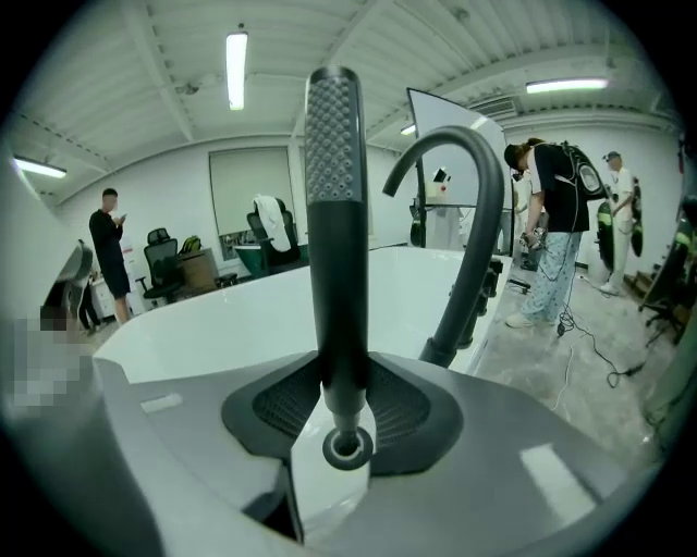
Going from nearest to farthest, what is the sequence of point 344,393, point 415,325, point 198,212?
point 344,393 → point 415,325 → point 198,212

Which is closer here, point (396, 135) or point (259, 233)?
point (259, 233)

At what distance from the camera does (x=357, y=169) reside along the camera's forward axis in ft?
0.220

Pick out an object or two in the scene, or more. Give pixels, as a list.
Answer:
- arched black faucet [486, 209]

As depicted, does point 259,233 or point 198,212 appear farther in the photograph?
point 198,212

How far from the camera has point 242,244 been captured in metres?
2.769

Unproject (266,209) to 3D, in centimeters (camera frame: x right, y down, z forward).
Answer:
(-78.9, -63.0, 144.3)

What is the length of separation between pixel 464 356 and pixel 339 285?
219 millimetres

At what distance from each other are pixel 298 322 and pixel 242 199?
2.969 m

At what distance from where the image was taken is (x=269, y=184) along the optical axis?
2742mm

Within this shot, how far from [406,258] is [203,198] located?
11.141 ft

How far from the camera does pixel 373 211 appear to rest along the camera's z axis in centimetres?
373.2

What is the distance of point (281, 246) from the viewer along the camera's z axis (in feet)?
5.216

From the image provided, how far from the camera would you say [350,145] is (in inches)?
2.52

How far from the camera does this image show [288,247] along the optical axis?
165.8cm

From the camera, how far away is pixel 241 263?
105.82 inches

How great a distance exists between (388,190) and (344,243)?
246 millimetres

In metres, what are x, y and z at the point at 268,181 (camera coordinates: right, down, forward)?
(-1.506, -1.774, 2.714)
